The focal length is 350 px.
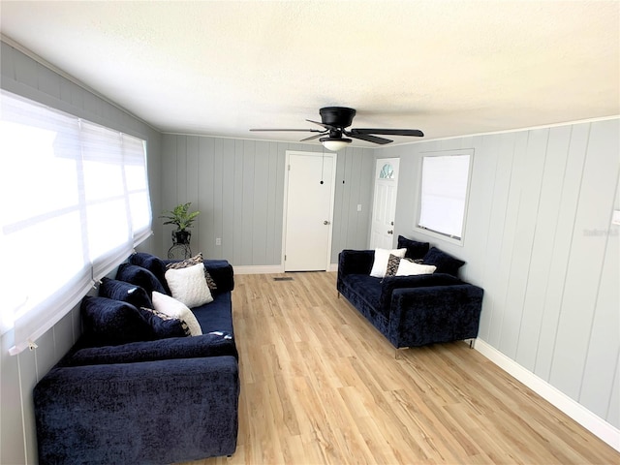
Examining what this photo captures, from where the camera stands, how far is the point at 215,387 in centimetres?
191

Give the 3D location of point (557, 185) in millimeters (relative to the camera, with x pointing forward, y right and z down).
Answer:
(2863, 2009, -381)

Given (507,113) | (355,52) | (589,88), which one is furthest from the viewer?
(507,113)

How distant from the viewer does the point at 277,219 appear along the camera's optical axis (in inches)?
231

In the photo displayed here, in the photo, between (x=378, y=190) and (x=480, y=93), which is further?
(x=378, y=190)

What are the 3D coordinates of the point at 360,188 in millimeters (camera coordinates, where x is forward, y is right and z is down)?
(6141, 885, -767)

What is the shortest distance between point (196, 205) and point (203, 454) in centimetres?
404

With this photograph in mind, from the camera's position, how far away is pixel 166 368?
1.89 meters

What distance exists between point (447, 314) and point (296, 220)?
3.10 metres

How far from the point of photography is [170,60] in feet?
5.85

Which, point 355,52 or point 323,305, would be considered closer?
point 355,52

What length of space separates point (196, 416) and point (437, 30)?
7.00 feet

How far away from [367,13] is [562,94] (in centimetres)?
148

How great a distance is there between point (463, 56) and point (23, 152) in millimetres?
2018

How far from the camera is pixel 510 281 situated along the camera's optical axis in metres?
3.30

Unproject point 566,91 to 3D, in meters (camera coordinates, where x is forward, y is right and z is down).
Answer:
(1.92, 1.40, -0.77)

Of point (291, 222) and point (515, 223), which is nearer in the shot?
point (515, 223)

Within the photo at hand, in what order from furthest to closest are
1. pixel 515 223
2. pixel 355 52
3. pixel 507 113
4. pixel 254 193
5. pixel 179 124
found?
pixel 254 193
pixel 179 124
pixel 515 223
pixel 507 113
pixel 355 52

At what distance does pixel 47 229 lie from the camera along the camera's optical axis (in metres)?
1.83

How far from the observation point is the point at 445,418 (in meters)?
2.59

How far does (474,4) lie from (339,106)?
1.61m

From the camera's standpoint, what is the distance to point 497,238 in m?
3.46

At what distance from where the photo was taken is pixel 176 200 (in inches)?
212
